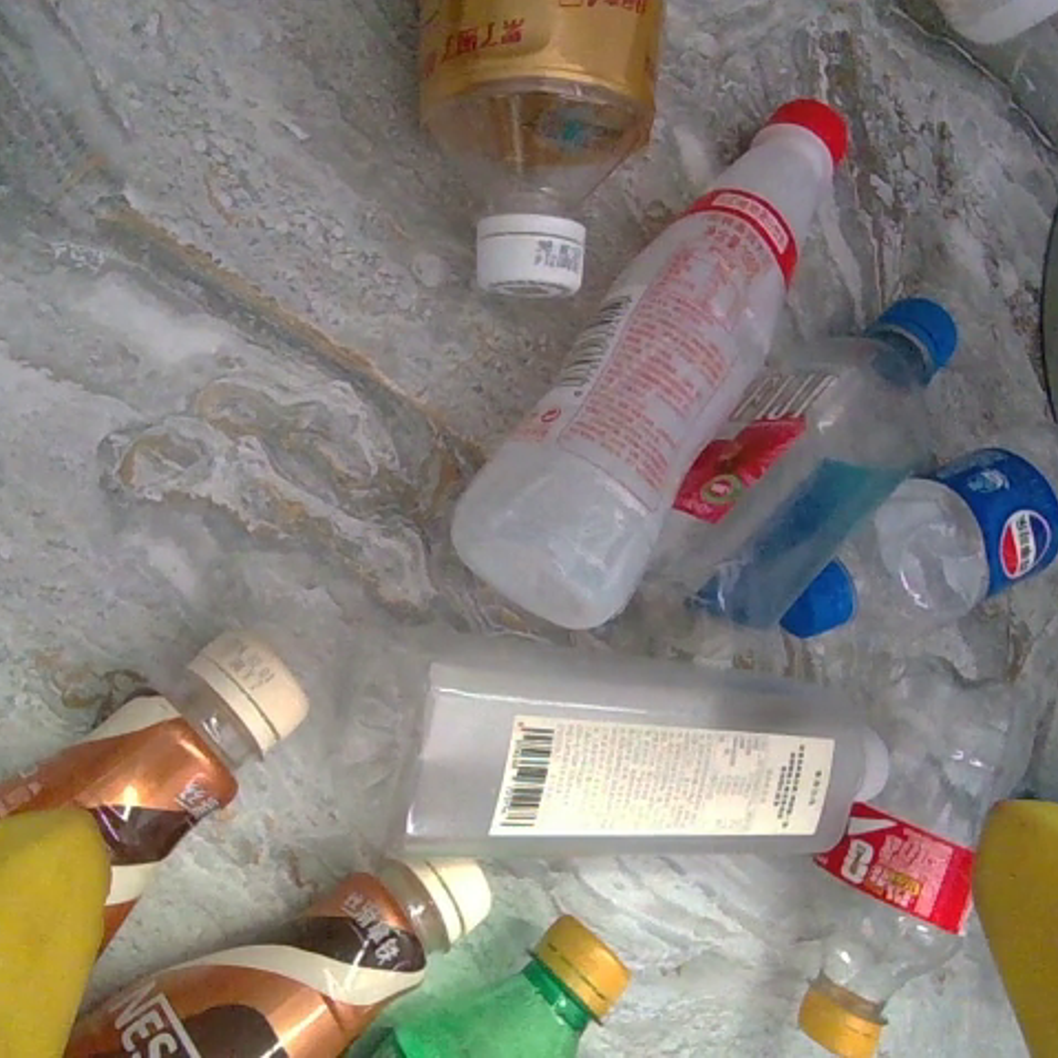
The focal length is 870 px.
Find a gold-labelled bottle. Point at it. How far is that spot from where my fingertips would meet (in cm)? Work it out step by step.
Where the fingertips would meet: pixel (535, 855), depth ≈ 9.3 cm
Gold-labelled bottle: pixel (535, 89), depth ≈ 21.5 cm
Ahead = object depth − fingertip depth = 21.5 − 9.3 = 12.2 cm
Right of the fingertips ≈ 0.2 cm
Down from the fingertips ≈ -14.5 cm
Distance = √(ahead² + right² + down²) = √(12.2² + 0.2² + (-14.5)²) = 19.0 cm
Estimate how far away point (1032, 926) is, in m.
0.08
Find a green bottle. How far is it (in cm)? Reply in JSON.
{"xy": [513, 1003], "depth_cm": 26.8}
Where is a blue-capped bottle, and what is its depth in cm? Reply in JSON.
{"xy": [822, 471], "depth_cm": 28.1}
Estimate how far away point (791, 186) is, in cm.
28.5
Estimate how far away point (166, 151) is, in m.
0.23
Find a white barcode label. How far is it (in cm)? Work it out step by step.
Location: (646, 771)
Edges: (660, 832), (662, 726)
Apparent size = √((662 − 660)² + (832 − 726)²) = 106 px
Actual size ≈ 3.2 cm
Distance from the camera = focal length × actual size ÷ apparent size = 870 × 3.2 ÷ 106 = 26.3 cm
